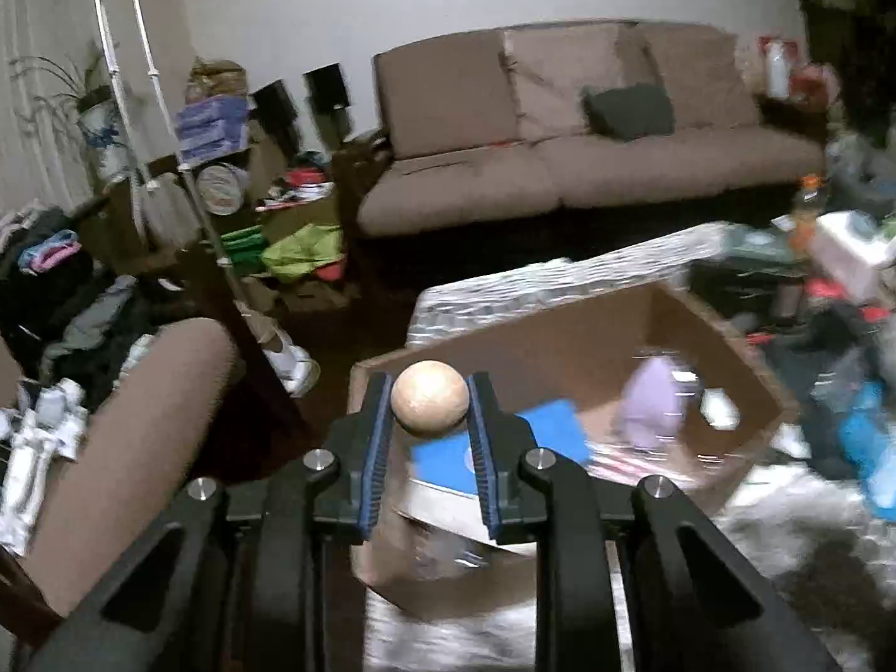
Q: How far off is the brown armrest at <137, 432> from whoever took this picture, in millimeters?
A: The brown armrest at <137, 432> sits about 479 millimeters away.
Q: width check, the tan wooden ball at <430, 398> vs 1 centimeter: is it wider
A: yes
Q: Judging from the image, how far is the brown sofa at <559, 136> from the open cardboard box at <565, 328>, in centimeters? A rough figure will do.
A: About 129 centimeters, straight-line.
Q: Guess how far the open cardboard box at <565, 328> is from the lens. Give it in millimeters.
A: Approximately 329 millimeters.
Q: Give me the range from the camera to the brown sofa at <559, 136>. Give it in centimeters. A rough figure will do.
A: The depth is 139 centimeters.
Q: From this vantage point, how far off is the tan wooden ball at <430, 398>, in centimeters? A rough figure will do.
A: The depth is 11 centimeters.
